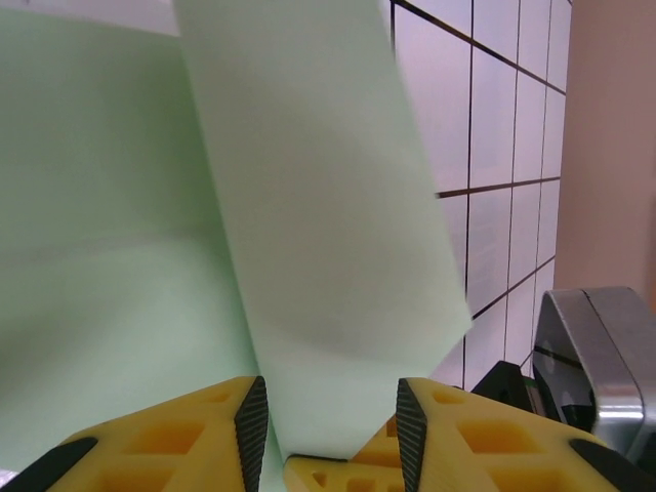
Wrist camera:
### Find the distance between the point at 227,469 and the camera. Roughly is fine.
The point at 227,469 sits about 6 centimetres away.

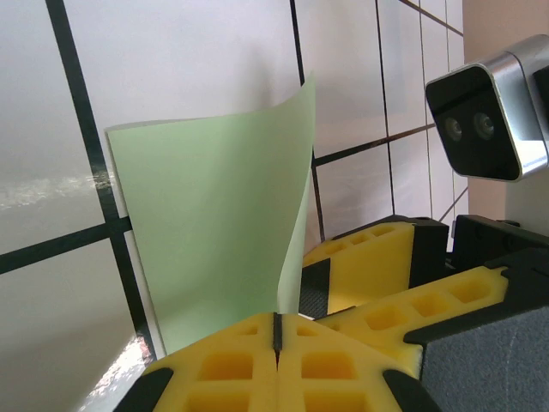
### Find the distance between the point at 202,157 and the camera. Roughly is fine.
The point at 202,157 sits about 11 centimetres away.

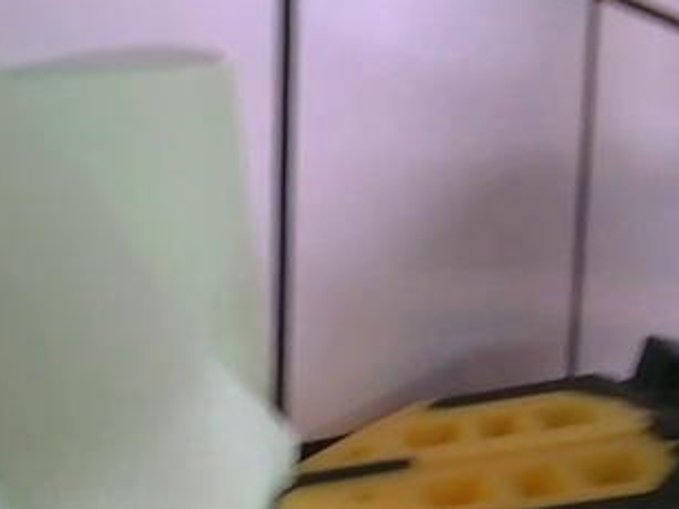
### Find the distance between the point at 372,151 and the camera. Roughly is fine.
The point at 372,151 sits about 17 centimetres away.

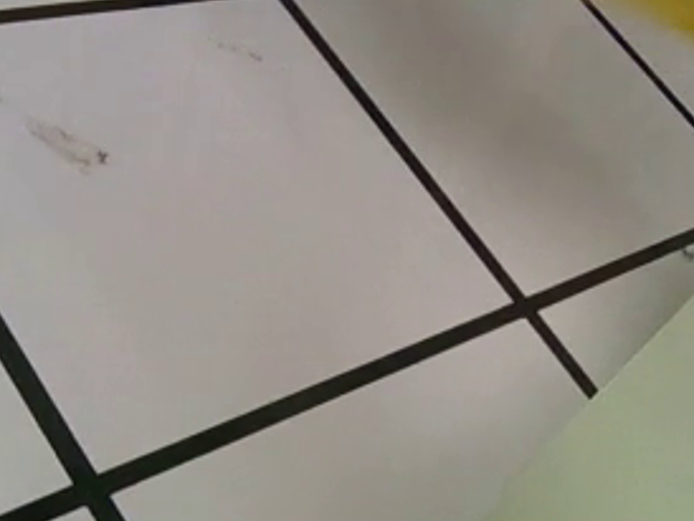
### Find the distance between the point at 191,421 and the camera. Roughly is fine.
The point at 191,421 sits about 17 centimetres away.

